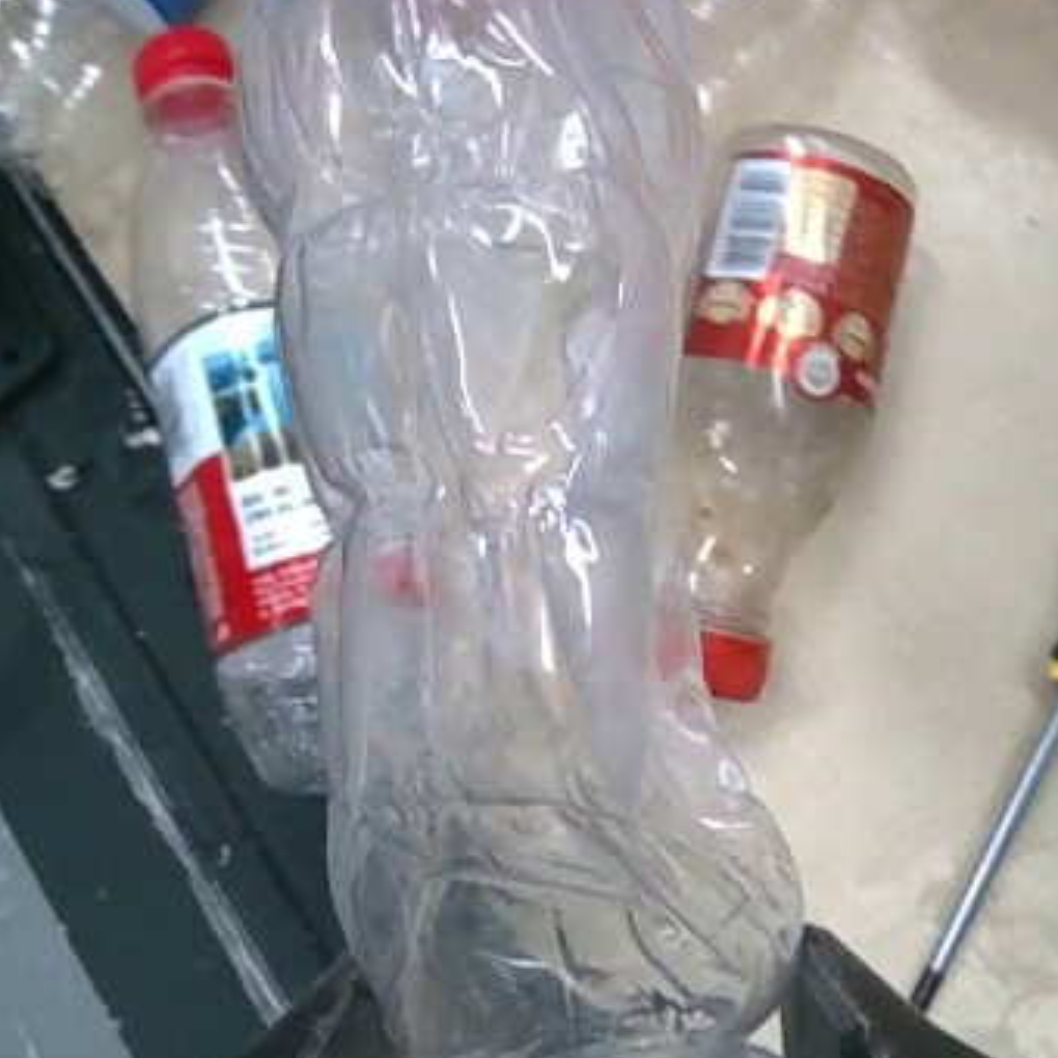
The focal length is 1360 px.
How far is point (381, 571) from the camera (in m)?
0.133
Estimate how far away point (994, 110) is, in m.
0.397
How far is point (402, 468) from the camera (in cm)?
13.5
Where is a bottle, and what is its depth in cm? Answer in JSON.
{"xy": [250, 518], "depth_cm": 35.8}
